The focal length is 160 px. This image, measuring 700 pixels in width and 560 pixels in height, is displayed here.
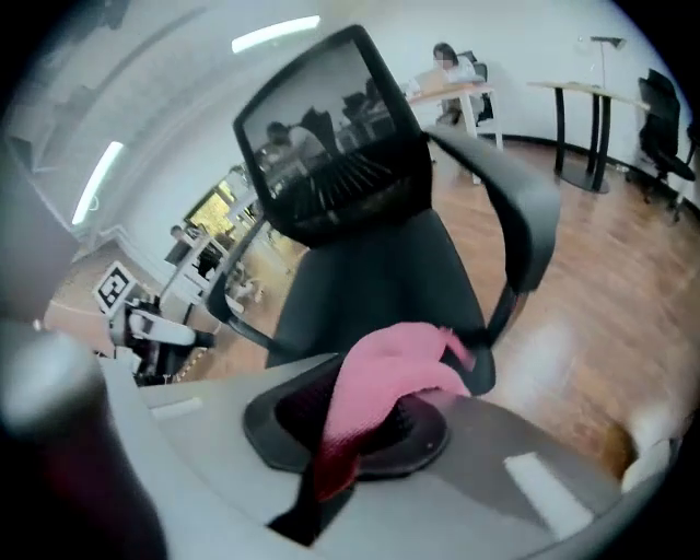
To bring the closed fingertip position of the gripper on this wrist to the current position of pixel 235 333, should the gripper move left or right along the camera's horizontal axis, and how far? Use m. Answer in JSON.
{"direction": "left", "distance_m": 1.061}

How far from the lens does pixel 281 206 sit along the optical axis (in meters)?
0.436

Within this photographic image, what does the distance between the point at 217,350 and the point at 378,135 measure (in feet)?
6.385

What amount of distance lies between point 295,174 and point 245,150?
19.7 centimetres

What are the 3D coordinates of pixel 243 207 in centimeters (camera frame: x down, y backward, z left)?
(-52.4, -109.5, 85.7)

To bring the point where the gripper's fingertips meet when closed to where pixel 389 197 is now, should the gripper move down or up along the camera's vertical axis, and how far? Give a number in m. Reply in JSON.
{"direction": "up", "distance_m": 0.247}

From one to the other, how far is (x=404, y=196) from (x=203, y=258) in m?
2.863

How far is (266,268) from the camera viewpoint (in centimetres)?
182.2

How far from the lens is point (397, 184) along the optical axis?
1.175 feet

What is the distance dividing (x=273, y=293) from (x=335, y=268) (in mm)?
1171

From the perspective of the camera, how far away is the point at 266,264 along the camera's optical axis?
190.1cm

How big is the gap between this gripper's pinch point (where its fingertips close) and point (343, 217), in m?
0.407

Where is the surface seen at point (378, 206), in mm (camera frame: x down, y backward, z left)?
(-179, -412, -66)

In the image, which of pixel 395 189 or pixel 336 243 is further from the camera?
pixel 336 243

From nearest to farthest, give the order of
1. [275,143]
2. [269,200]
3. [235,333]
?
[275,143] → [269,200] → [235,333]

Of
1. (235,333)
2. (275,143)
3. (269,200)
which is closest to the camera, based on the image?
(275,143)

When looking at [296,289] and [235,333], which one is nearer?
[296,289]

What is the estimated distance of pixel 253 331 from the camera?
362mm

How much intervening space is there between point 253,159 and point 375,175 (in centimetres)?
35.6

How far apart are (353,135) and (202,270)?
287.4 cm

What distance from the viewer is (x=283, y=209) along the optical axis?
17.39 inches

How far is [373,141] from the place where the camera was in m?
0.297

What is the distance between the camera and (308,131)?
1.026 feet

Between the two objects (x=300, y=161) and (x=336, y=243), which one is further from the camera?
(x=336, y=243)

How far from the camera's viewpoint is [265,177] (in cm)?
39.6

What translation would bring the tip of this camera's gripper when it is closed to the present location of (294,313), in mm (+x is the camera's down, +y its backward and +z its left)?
(43, -285, 139)

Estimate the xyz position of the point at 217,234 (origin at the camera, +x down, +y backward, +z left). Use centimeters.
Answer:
(-80.6, -273.3, 275.2)
